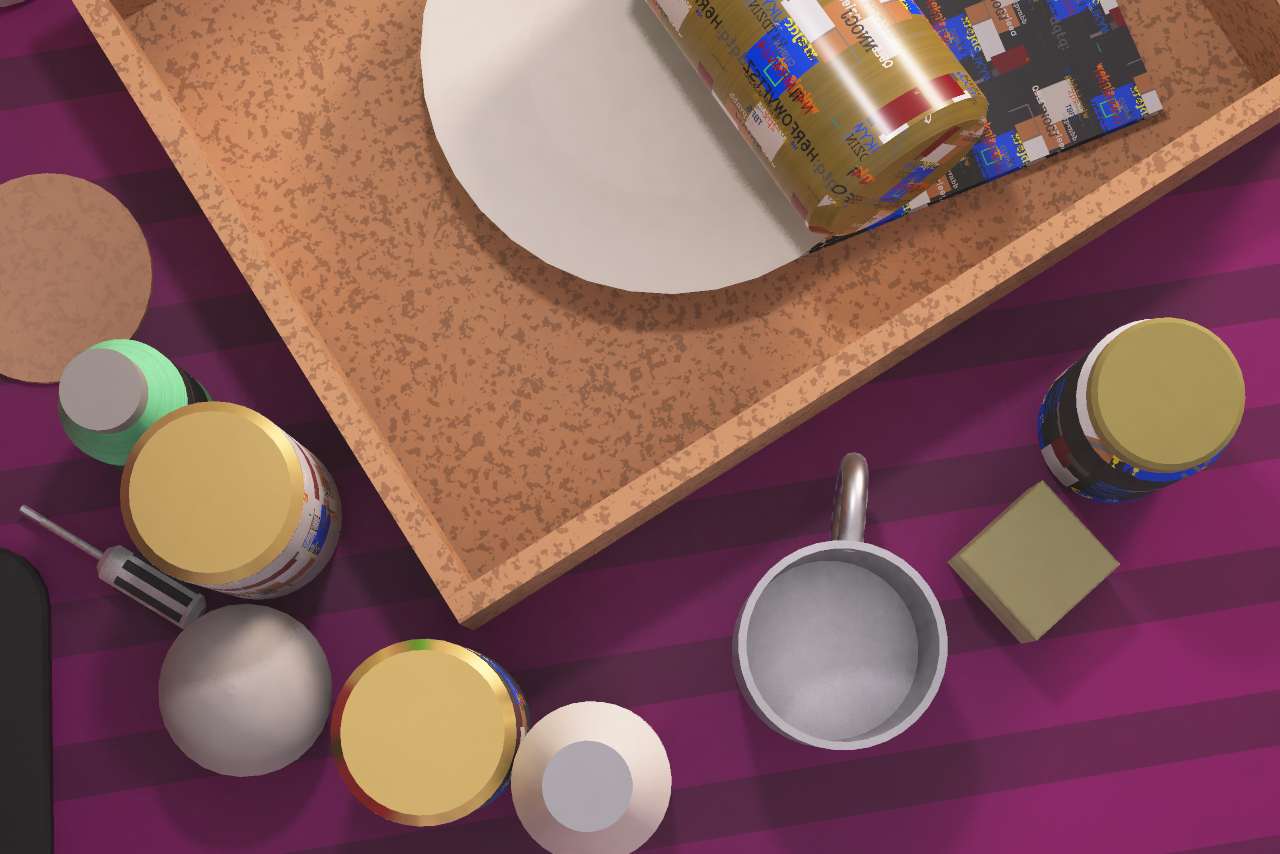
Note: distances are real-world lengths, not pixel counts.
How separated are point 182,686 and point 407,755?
113mm

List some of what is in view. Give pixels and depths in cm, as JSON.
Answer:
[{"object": "ball", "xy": [245, 690], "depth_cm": 96.4}, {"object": "bottle", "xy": [120, 397], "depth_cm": 93.1}]

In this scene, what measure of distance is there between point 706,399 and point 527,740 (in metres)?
0.195

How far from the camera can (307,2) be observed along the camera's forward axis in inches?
41.70

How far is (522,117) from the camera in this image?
103.4 centimetres

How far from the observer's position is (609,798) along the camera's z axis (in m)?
0.850

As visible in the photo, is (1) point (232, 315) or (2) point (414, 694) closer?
(2) point (414, 694)

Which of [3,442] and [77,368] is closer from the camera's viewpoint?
[77,368]

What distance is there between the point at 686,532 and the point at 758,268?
11.1cm

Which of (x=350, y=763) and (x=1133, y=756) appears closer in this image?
(x=350, y=763)

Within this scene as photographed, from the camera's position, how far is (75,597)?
1035 mm

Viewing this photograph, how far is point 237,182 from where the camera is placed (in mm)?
1051

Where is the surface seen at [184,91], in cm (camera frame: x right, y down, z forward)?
(-18.7, -13.8, 105.5)

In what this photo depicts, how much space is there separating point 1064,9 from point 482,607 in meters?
0.343

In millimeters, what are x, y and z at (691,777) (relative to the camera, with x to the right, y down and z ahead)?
(21, 140, 1026)

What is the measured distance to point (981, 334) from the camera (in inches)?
41.16

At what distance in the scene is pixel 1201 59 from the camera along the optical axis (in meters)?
1.055

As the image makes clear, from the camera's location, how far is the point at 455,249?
3.436 feet
